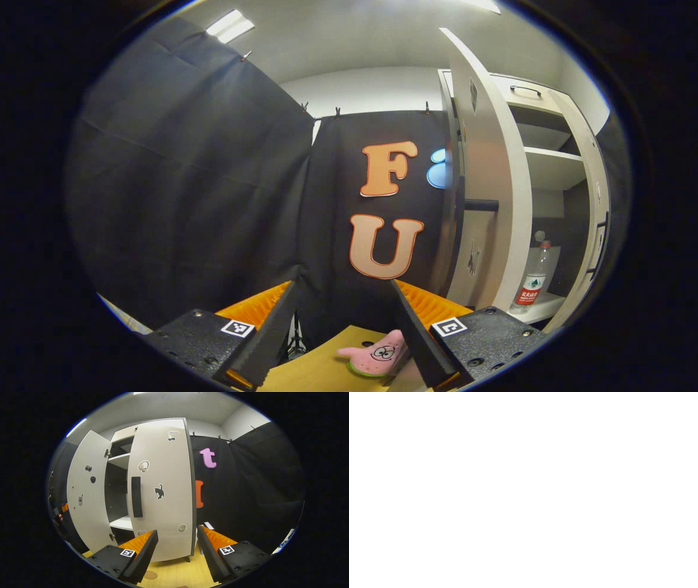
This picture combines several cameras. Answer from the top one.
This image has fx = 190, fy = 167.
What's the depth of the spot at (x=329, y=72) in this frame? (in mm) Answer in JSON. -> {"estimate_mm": 1778}
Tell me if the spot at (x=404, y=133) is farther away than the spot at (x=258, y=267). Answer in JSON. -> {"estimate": true}
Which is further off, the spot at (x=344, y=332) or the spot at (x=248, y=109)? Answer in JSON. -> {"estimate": "spot at (x=344, y=332)"}
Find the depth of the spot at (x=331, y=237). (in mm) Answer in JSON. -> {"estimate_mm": 864}
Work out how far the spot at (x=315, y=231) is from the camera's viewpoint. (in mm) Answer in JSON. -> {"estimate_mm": 848}
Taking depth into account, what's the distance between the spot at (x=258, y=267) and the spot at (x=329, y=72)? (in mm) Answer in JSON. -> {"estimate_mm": 2292}
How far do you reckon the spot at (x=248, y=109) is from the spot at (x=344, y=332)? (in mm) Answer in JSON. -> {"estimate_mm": 1243}
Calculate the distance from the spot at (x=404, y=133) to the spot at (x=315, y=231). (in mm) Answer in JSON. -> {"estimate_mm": 700}
